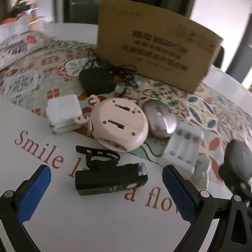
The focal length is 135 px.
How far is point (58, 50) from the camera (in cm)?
32.2
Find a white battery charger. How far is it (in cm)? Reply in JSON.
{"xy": [183, 148], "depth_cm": 16.0}
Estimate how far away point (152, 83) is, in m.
0.256
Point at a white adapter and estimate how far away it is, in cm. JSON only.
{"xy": [63, 114], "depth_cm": 15.3}
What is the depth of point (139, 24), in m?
0.171
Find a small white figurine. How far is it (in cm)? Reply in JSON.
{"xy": [201, 173], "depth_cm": 13.0}
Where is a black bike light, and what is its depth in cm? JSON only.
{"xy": [110, 181], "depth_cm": 11.9}
